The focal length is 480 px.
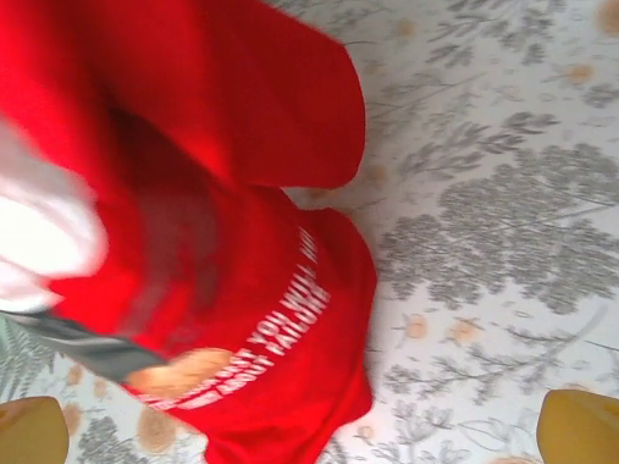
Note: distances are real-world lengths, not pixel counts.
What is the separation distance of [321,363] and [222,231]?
0.100 m

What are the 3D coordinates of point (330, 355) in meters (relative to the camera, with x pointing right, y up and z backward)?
(0.011, -0.068, -0.263)

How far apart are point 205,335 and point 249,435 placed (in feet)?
0.314

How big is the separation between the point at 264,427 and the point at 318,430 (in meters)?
0.034

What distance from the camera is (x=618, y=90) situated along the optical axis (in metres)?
0.297

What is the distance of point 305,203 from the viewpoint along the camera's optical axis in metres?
0.375

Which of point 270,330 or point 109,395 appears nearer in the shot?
point 270,330

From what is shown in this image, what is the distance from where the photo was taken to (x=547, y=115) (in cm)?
31.2

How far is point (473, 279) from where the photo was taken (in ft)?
0.977

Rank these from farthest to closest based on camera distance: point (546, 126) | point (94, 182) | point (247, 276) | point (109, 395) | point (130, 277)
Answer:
point (109, 395)
point (546, 126)
point (247, 276)
point (130, 277)
point (94, 182)

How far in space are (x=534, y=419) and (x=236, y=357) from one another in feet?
0.537

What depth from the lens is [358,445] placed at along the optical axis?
294mm

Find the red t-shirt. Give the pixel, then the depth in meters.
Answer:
[257,344], 0.232 meters

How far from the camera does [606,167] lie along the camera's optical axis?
28.5 cm

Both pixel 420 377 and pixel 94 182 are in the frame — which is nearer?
pixel 94 182

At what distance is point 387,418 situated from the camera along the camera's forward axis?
0.292 m

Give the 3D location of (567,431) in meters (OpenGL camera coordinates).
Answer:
(0.047, -0.036, -0.086)

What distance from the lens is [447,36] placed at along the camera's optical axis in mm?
370
